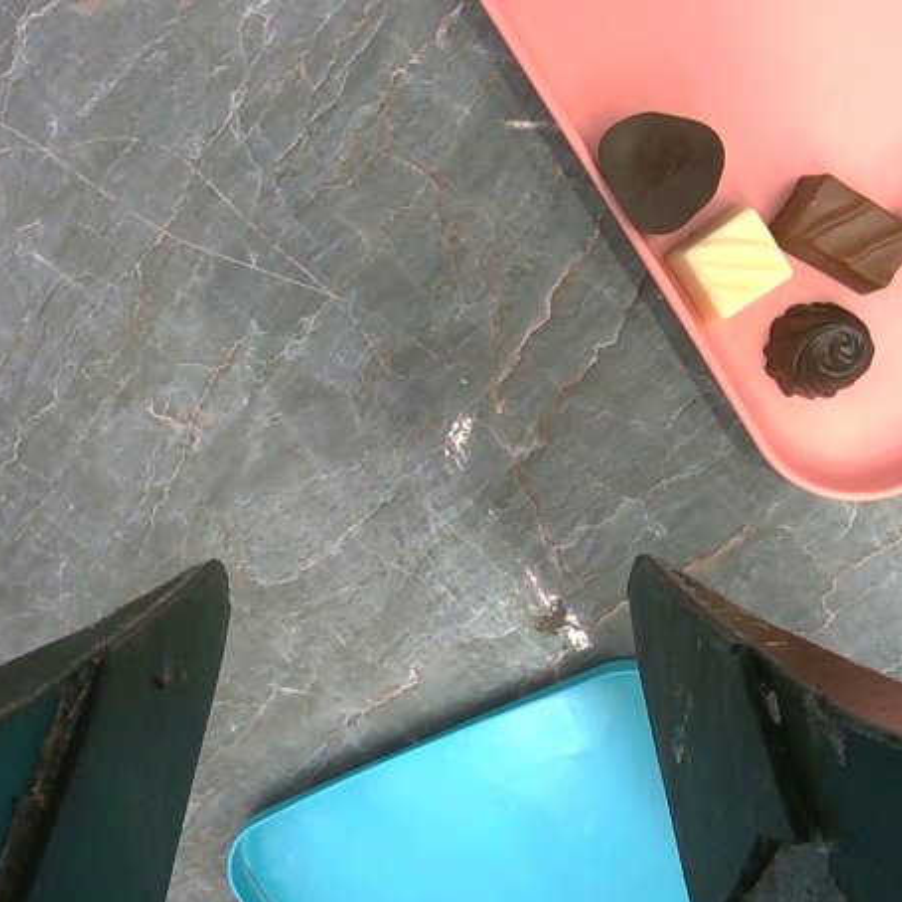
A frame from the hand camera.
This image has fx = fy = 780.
To center on the chocolate at (660, 159), the arm must translate right.
The chocolate at (660, 159) lies ahead of the gripper tips, along the gripper axis, by 12.0 cm.
